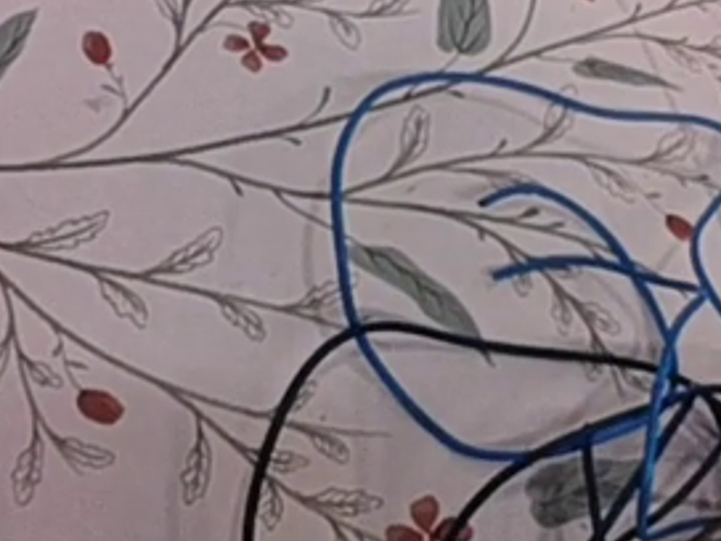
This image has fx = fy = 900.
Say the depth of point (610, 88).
20 centimetres
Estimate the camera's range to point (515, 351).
17 centimetres
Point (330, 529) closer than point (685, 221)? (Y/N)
Y
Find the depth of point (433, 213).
18 centimetres
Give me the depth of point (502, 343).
17 centimetres
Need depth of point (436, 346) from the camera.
17 centimetres
